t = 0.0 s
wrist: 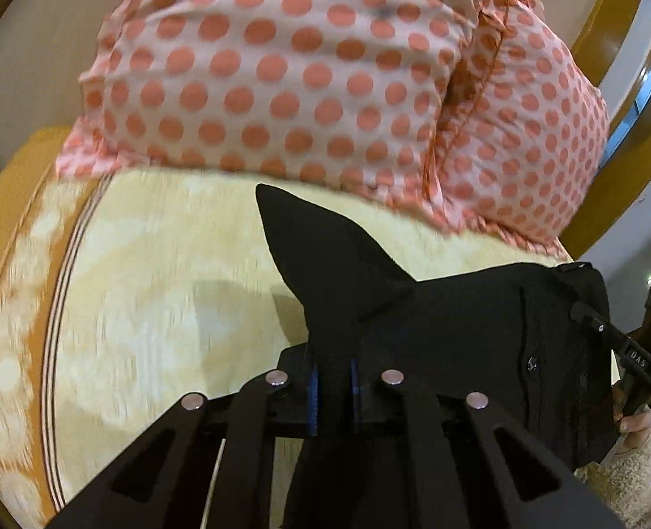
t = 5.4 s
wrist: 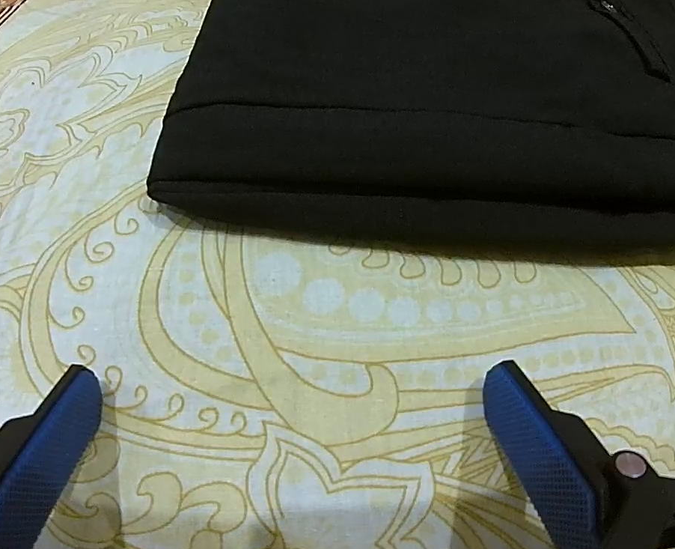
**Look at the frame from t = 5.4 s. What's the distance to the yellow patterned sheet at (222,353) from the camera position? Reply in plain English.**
It's roughly 12.1 cm from the lens.

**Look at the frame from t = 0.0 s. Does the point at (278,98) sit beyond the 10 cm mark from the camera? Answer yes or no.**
Yes

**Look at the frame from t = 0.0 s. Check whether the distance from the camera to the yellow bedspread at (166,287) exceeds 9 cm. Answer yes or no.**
Yes

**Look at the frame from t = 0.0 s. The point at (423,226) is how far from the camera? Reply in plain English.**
Its depth is about 34.2 cm.

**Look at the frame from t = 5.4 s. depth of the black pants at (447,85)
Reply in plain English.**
The camera is 16.6 cm from the black pants at (447,85).

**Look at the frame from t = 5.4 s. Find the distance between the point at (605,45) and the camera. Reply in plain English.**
Estimated at 18.9 cm.

